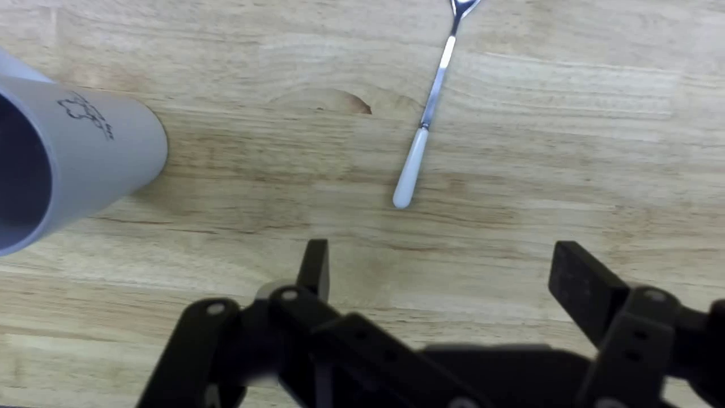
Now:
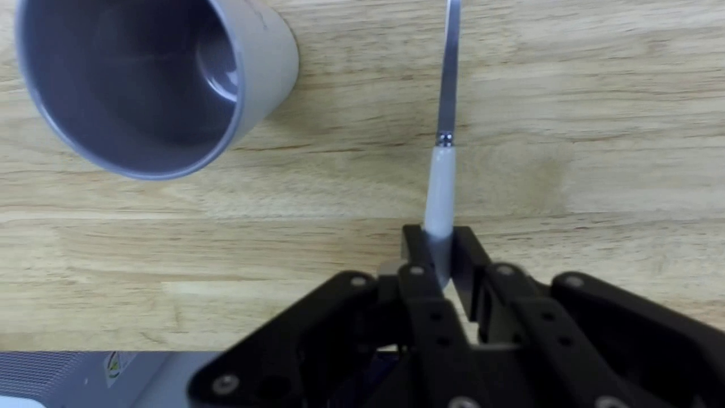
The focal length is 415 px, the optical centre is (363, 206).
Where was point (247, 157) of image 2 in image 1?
[110, 226]
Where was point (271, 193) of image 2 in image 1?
[129, 261]
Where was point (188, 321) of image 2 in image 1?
[28, 375]
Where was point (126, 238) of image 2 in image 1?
out of view
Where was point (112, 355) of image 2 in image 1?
out of view
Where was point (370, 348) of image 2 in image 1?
on the gripper
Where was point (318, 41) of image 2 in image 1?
[186, 138]
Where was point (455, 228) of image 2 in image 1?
moved
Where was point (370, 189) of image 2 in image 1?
[221, 268]
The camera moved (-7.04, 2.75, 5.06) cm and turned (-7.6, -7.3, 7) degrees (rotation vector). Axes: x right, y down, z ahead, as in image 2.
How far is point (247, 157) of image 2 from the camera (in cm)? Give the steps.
Match in image 1: (110, 226)
Lens distortion: small
Without the rotation = (110, 226) rotated by (7.6, 7.3, -7) degrees = (179, 197)
Parallax in x = 179 - 247 = -68 px
Pixels from centre = 179 - 363 = -184 px
Depth = (focal length · move right - pixels from centre · move ahead) / parallax = (415 · (-7.04) - (-184) · 5.06) / (-68) = (-2921.6 - (-931.04)) / (-68) = -1990.56 / (-68) = 29.3 cm
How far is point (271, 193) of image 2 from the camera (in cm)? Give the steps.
Match in image 1: (129, 261)
Lens distortion: small
Without the rotation = (129, 261) rotated by (7.6, 7.3, -7) degrees = (201, 227)
Parallax in x = 201 - 271 = -70 px
Pixels from centre = 201 - 363 = -162 px
Depth = (focal length · move right - pixels from centre · move ahead) / parallax = (415 · (-7.04) - (-162) · 5.06) / (-70) = (-2921.6 - (-819.72)) / (-70) = -2101.88 / (-70) = 30.0 cm
